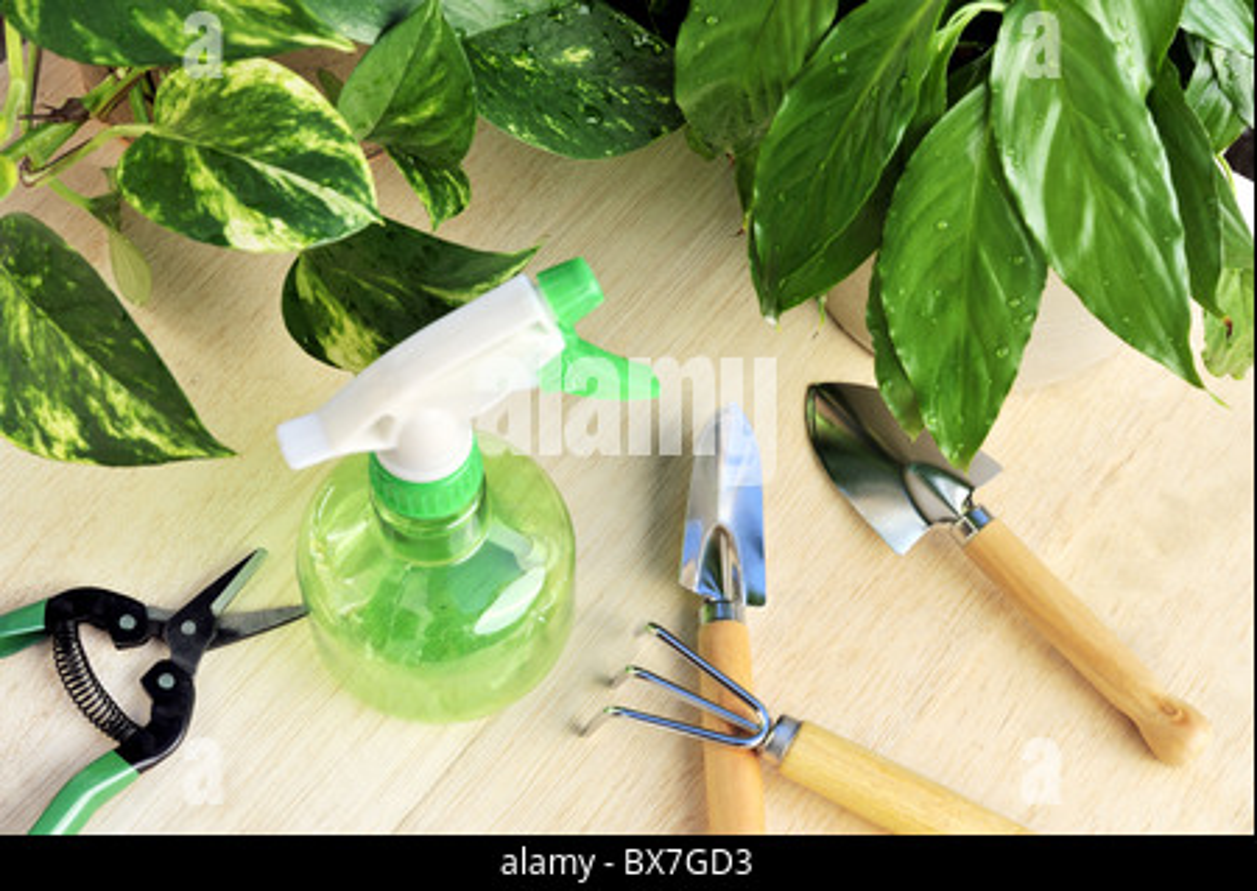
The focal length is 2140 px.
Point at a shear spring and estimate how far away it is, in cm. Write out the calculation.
Position in the image: (87, 685)
Edge pixels: (54, 629), (121, 741)
Span in pixels = sqrt((121 - 54)^2 + (741 - 629)^2) = 131 px
Actual span: about 4.3 cm
Distance = focal length * actual span / span in pixels = 2140 * 4.3 / 131 = 70.2 cm
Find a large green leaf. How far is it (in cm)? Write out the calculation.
Position in the image: (959, 280)
Edge pixels: (956, 107), (962, 465)
Span in pixels = sqrt((962 - 956)^2 + (465 - 107)^2) = 358 px
Actual span: about 10.9 cm
Distance = focal length * actual span / span in pixels = 2140 * 10.9 / 358 = 65.2 cm
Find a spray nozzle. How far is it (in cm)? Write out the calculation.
Position in the image: (465, 389)
Edge pixels: (297, 467), (601, 300)
Span in pixels = sqrt((601 - 297)^2 + (467 - 300)^2) = 347 px
Actual span: about 9.5 cm
Distance = focal length * actual span / span in pixels = 2140 * 9.5 / 347 = 58.6 cm
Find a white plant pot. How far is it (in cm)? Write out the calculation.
Position in the image: (1043, 350)
Edge pixels: (825, 300), (1121, 347)
Span in pixels = sqrt((1121 - 825)^2 + (347 - 300)^2) = 300 px
Actual span: about 10.5 cm
Distance = focal length * actual span / span in pixels = 2140 * 10.5 / 300 = 74.9 cm
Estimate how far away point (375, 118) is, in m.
0.660
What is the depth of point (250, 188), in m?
0.607
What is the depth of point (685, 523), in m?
0.751
